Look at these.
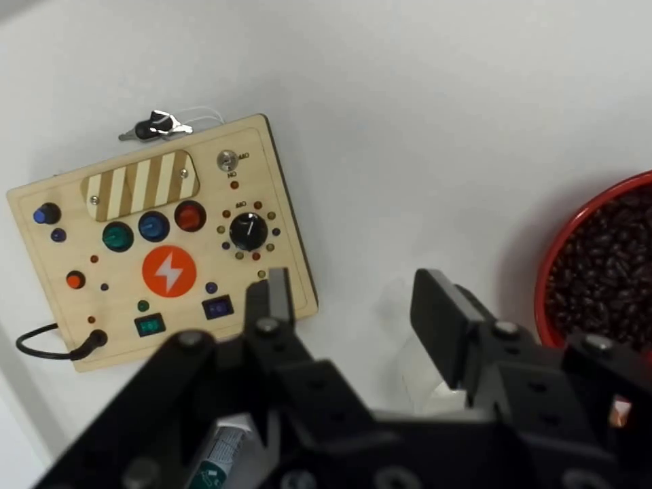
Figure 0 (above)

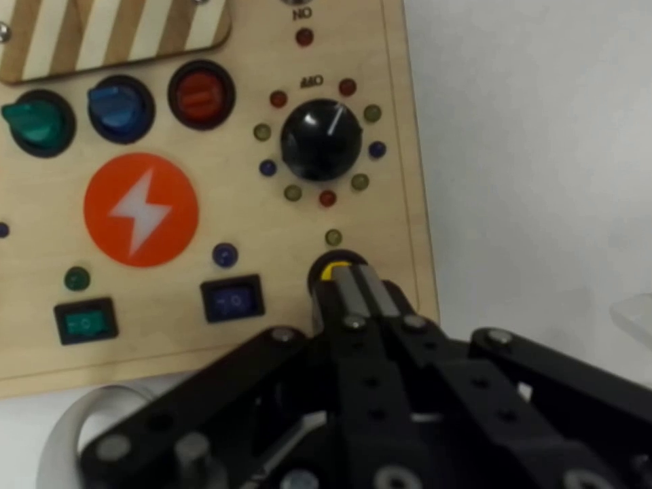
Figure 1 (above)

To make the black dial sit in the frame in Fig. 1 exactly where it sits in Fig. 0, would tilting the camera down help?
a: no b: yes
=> a: no
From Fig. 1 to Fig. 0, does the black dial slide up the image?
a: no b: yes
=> a: no
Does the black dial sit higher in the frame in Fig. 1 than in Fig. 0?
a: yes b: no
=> a: yes
